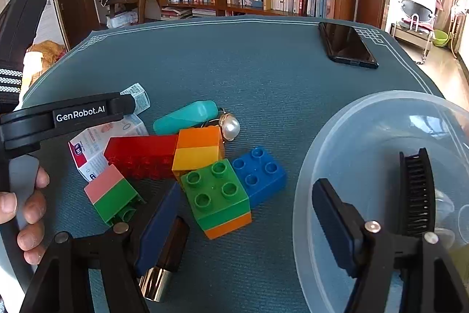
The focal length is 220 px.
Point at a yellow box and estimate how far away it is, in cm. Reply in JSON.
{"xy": [188, 160], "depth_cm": 14.4}
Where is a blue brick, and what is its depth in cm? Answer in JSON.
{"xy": [261, 176], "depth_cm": 14.5}
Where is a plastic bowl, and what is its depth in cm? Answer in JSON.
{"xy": [354, 151], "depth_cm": 16.3}
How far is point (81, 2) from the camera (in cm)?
322.1
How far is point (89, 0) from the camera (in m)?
3.343
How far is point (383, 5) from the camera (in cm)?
84.6
